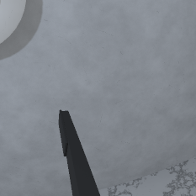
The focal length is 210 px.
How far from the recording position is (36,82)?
15.58 inches

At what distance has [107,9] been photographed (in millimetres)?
356

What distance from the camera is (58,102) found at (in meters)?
0.430

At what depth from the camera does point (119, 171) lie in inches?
23.44

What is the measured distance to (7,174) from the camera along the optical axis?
0.515 meters

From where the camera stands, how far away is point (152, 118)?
51.3 cm

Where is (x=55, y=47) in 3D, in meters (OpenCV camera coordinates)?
(-0.075, -0.091, 0.369)

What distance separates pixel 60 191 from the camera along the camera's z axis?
595 millimetres

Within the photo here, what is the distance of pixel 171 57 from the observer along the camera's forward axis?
43.8 centimetres

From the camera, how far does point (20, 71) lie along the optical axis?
0.376 m
